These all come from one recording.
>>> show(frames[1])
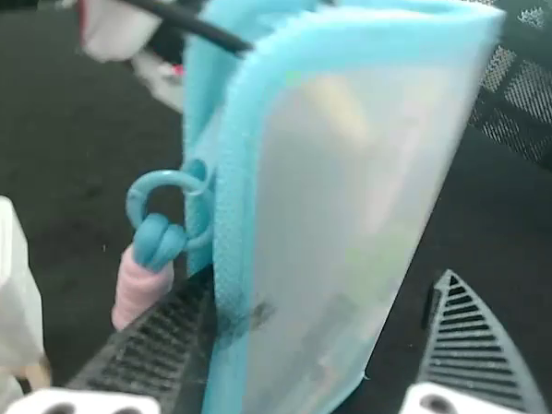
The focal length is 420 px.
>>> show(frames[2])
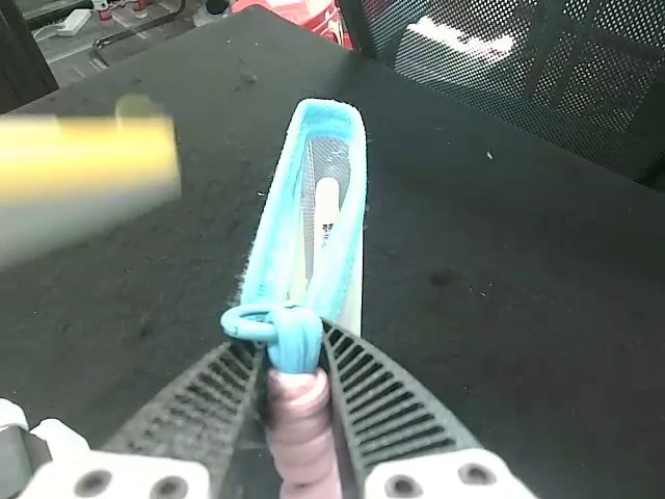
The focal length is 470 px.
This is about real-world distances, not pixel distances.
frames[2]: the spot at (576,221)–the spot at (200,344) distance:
32.4 centimeters
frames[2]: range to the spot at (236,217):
43.5 centimeters
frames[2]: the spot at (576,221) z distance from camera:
39.9 centimeters
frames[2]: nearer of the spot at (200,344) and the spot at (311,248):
the spot at (311,248)
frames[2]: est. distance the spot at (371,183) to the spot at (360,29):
26.8 centimeters
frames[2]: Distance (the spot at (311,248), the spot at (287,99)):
41.5 centimeters
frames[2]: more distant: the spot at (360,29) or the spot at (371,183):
the spot at (360,29)
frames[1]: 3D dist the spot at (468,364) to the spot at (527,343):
25.0 centimeters
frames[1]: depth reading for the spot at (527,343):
29.2 centimeters
